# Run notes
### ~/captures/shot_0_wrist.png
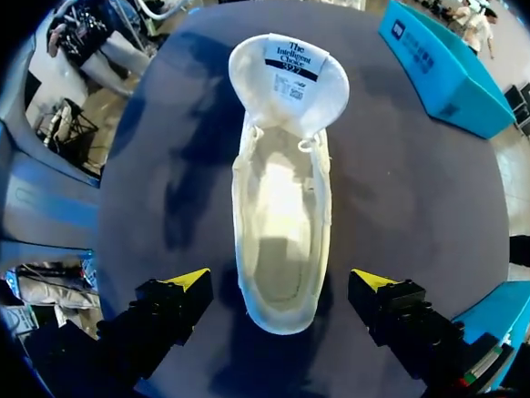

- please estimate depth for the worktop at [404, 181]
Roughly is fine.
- The worktop at [404, 181] sits about 230 millimetres away.
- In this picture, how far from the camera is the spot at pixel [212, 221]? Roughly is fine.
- It's roughly 236 millimetres from the lens.
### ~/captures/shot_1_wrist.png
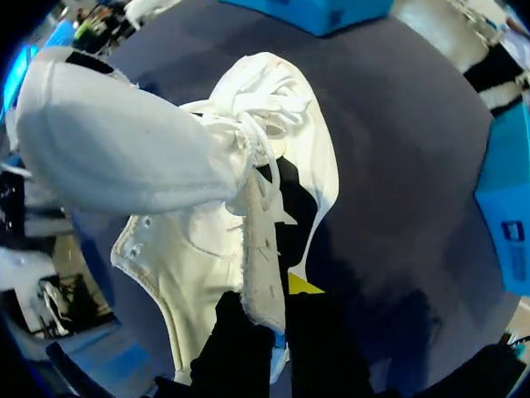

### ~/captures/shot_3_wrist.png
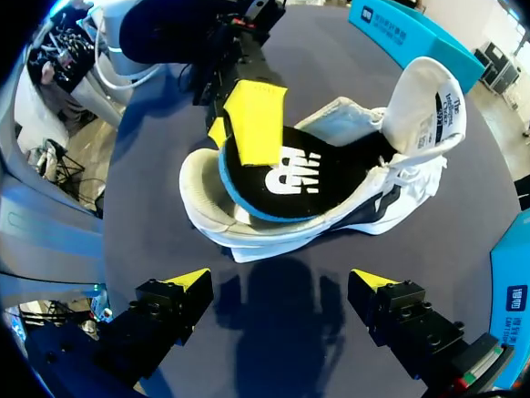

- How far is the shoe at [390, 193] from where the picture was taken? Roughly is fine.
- 137 millimetres or so.
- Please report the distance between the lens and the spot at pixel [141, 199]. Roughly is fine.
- Estimated at 229 millimetres.
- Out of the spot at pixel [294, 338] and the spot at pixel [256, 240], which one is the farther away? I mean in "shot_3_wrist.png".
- The spot at pixel [294, 338], I'd say.
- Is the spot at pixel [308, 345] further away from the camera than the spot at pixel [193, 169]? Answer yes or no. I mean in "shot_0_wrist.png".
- no
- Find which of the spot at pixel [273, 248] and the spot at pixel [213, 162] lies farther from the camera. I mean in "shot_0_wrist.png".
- The spot at pixel [213, 162] is more distant.
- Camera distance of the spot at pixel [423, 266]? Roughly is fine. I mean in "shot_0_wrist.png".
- I'd estimate 198 millimetres.
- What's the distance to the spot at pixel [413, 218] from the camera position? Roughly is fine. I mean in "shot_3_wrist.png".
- 190 millimetres.
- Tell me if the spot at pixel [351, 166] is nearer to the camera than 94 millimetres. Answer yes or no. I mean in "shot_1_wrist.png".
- no
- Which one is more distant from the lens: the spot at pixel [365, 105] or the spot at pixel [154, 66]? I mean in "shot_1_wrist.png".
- The more distant is the spot at pixel [154, 66].
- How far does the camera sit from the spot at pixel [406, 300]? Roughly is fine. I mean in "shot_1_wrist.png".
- Somewhere near 189 millimetres.
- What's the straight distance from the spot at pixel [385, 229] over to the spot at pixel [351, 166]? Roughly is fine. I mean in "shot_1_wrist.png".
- They're about 94 millimetres apart.
